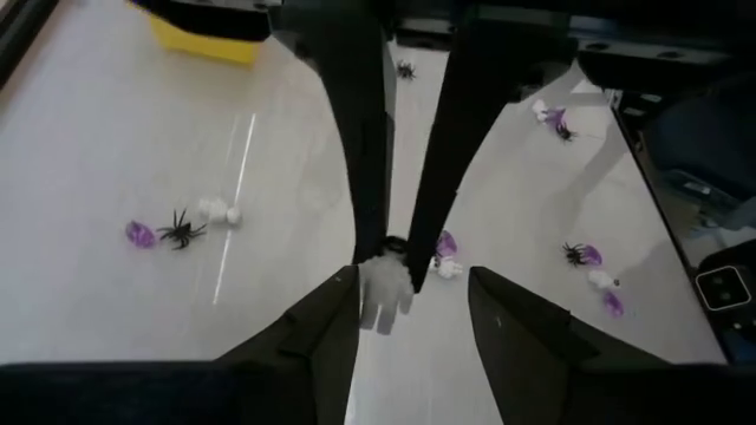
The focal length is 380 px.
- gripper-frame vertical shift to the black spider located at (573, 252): down: 0.126 m
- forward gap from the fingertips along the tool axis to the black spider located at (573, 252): 0.288 m
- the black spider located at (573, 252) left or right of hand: right
